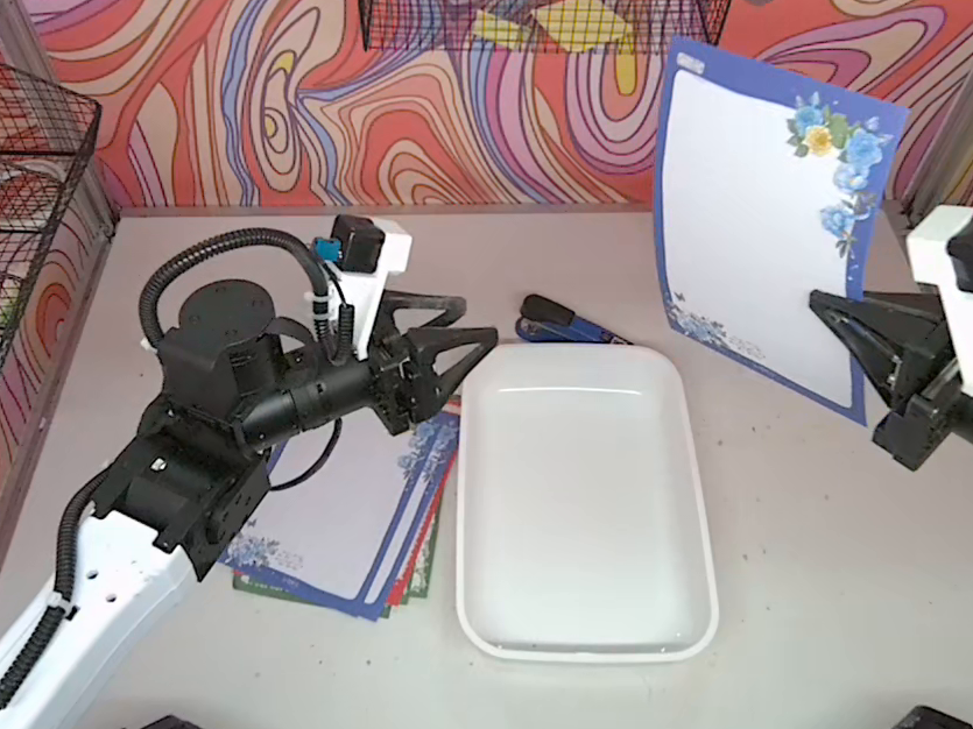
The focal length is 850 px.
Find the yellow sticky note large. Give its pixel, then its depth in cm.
(580, 23), 92.5 cm
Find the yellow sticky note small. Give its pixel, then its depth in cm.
(509, 36), 85.1 cm
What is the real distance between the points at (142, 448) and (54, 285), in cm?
70.8
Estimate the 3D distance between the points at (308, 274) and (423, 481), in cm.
46.9
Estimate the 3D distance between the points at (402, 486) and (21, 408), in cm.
49.5
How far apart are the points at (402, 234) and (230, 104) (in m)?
0.661
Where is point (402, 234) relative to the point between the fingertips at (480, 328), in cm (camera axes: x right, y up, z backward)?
-5.3, 6.7, 7.9
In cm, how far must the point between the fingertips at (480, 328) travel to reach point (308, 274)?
15.9
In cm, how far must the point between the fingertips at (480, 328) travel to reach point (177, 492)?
24.7
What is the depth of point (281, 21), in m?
1.043
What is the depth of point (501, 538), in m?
0.902
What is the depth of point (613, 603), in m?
0.879
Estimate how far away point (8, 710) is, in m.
0.422
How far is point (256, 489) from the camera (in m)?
0.545
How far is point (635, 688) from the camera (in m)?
0.824
